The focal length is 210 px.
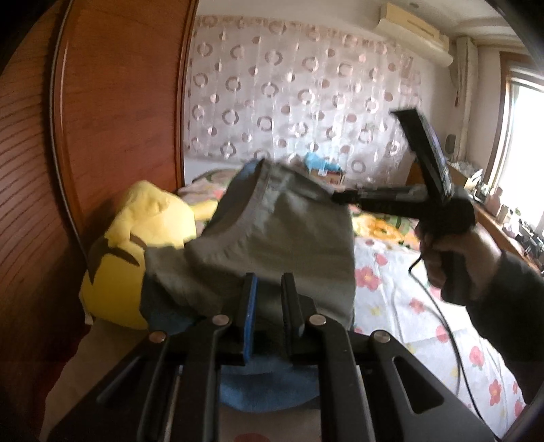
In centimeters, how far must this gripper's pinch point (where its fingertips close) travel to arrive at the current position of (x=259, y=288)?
0.9

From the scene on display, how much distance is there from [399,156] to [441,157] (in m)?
2.077

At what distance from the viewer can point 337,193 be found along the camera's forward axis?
25.3 cm

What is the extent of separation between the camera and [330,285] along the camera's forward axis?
14.5 centimetres

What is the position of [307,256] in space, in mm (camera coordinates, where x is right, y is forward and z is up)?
(31, 173, -26)

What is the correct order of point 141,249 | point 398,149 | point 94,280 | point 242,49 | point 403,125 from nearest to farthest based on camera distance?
point 403,125 → point 94,280 → point 141,249 → point 242,49 → point 398,149

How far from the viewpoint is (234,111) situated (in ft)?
5.414

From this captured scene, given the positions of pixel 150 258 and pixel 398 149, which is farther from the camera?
pixel 398 149

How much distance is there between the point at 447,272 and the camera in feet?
0.530

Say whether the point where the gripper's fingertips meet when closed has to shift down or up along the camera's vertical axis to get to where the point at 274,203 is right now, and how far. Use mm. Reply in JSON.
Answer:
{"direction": "up", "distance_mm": 60}

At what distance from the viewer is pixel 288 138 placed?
5.873ft

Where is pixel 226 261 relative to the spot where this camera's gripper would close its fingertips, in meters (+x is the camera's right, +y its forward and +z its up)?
(-0.030, 0.011, 0.010)

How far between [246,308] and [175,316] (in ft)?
0.220

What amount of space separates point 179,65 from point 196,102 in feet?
3.352

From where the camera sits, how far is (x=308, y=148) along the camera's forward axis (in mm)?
1838

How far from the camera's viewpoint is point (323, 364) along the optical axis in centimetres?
5.2

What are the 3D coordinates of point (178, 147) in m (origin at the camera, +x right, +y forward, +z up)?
(-0.473, 0.952, 0.405)

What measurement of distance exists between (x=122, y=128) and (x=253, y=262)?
0.669 metres

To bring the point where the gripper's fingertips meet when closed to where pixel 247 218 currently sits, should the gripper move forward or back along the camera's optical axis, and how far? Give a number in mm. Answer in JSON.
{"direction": "forward", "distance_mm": 73}

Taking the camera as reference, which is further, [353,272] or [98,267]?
[98,267]

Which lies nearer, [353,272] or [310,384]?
[310,384]

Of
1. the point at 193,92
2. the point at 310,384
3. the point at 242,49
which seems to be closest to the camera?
the point at 310,384

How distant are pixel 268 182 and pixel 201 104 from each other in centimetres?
183.9

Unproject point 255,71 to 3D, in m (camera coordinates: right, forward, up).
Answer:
(-0.132, 1.437, 1.330)

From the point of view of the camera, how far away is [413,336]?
0.685 ft

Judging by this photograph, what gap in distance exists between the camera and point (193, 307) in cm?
11.8

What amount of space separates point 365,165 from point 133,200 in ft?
6.484
